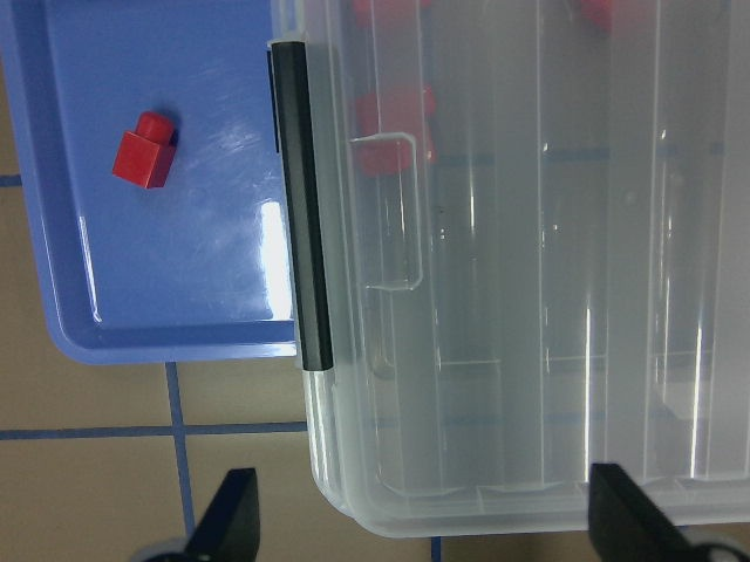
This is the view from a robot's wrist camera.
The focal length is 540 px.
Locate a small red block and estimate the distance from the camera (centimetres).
[143, 152], 44cm
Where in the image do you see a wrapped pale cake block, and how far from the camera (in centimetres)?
No wrapped pale cake block in view
